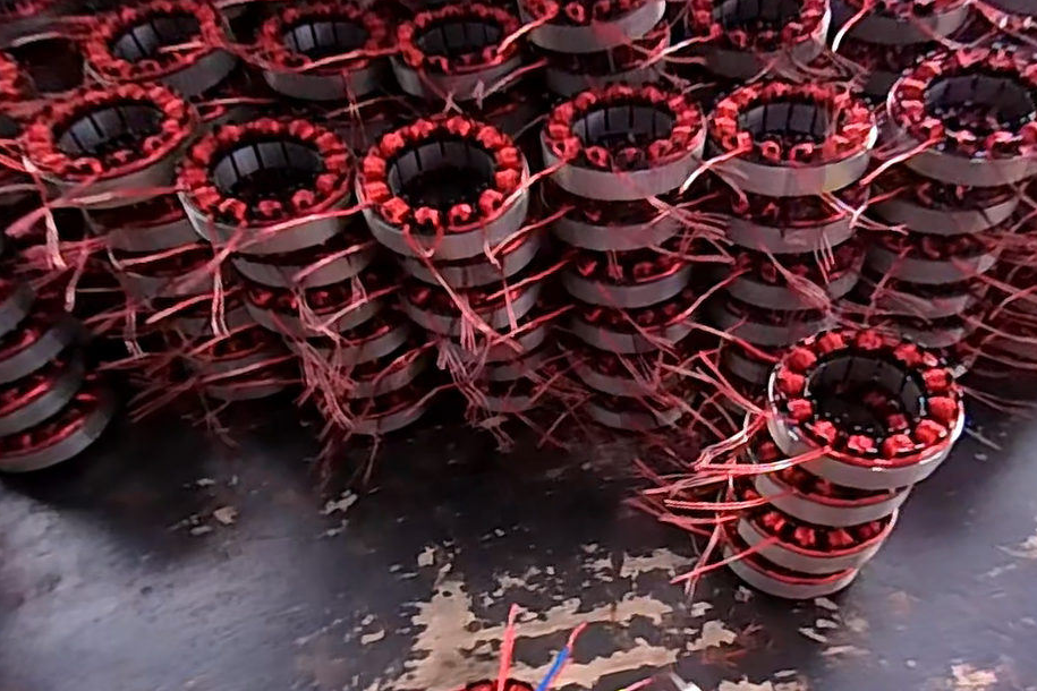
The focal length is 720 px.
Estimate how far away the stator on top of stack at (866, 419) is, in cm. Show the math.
Edges: (767, 409), (964, 409)
Real size ≈ 9.7 cm
Size in the image = 964 - 767 = 197 px
Depth = focal length * real size / size in the image = 720 * 9.7 / 197 = 35.5 cm
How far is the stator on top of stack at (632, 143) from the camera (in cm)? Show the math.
Edges: (541, 143), (705, 143)
Real size ≈ 8.9 cm
Size in the image = 705 - 541 = 164 px
Depth = focal length * real size / size in the image = 720 * 8.9 / 164 = 39.1 cm
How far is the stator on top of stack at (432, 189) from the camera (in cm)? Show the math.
Edges: (358, 186), (527, 186)
Real size ≈ 8.9 cm
Size in the image = 527 - 358 = 169 px
Depth = focal length * real size / size in the image = 720 * 8.9 / 169 = 37.9 cm
